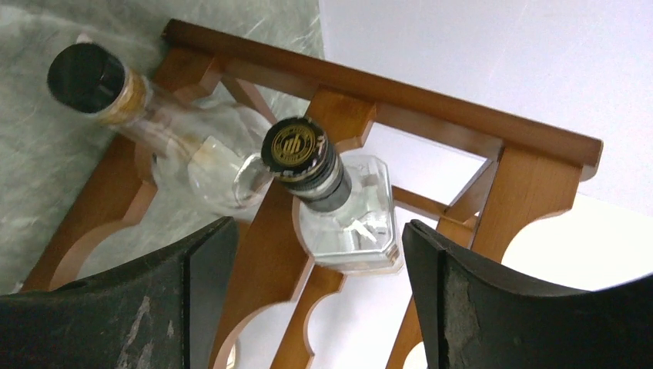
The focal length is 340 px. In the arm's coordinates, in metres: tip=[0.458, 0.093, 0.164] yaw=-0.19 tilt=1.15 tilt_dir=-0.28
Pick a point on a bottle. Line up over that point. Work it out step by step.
Bottle: at (341, 186)
Spot straight below the gripper: (73, 124)
Error right in the picture ≈ 0.022 m
Error up in the picture ≈ 0.002 m
Picture right, in the arm's axes = (cos(yaw), sin(yaw)) = (cos(-0.19), sin(-0.19)) = (0.982, -0.189)
Picture up, in the arm's axes = (-sin(yaw), cos(yaw)) = (0.189, 0.982)
Move = error right * picture right + error up * picture up = 0.022 * (0.982, -0.189) + 0.002 * (0.189, 0.982) = (0.022, -0.002) m
Target = tip + move = (0.458, 0.093) + (0.022, -0.002) = (0.480, 0.091) m
Length of the move = sqrt(0.022^2 + (-0.002)^2) = 0.022 m
Lined up to begin with (within 0.02 m)? 0.022 >= 0.02, so no
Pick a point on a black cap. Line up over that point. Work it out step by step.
Black cap: at (87, 71)
Spot straight below the gripper: (73, 124)
Error right in the picture ≈ 0.001 m
Error up in the picture ≈ 0.050 m
Picture right, in the arm's axes = (cos(yaw), sin(yaw)) = (cos(-0.19), sin(-0.19)) = (0.982, -0.189)
Picture up, in the arm's axes = (-sin(yaw), cos(yaw)) = (0.189, 0.982)
Move = error right * picture right + error up * picture up = 0.001 * (0.982, -0.189) + 0.050 * (0.189, 0.982) = (0.010, 0.049) m
Target = tip + move = (0.458, 0.093) + (0.010, 0.049) = (0.468, 0.142) m
Length of the move = sqrt(0.010^2 + 0.049^2) = 0.050 m
Lined up to begin with (within 0.02 m)? 0.050 >= 0.02, so no
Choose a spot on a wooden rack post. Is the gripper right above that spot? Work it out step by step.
Wooden rack post: at (543, 157)
Spot straight below the gripper: (73, 124)
Error right in the picture ≈ 0.080 m
Error up in the picture ≈ 0.003 m
Picture right, in the arm's axes = (cos(yaw), sin(yaw)) = (cos(-0.19), sin(-0.19)) = (0.982, -0.189)
Picture up, in the arm's axes = (-sin(yaw), cos(yaw)) = (0.189, 0.982)
Move = error right * picture right + error up * picture up = 0.080 * (0.982, -0.189) + 0.003 * (0.189, 0.982) = (0.079, -0.012) m
Target = tip + move = (0.458, 0.093) + (0.079, -0.012) = (0.537, 0.081) m
Length of the move = sqrt(0.079^2 + (-0.012)^2) = 0.080 m
Lined up (within 0.02 m)? 0.080 >= 0.02, so no
